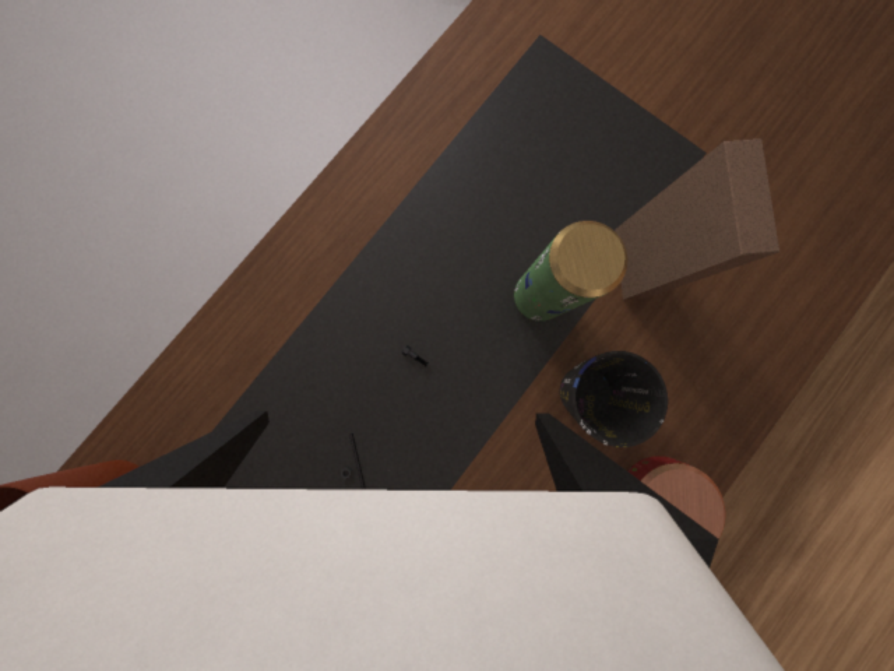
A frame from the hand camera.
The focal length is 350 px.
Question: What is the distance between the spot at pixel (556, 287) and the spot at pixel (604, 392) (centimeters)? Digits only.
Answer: 17

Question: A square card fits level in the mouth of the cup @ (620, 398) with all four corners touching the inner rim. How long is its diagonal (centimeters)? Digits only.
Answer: 7

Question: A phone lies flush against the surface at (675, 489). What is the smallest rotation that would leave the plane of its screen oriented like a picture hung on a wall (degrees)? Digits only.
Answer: 90

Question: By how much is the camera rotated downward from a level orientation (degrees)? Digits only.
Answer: 85

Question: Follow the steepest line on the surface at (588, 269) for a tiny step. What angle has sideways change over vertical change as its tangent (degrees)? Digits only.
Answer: 90

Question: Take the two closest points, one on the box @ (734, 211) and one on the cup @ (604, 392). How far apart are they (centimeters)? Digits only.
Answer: 7

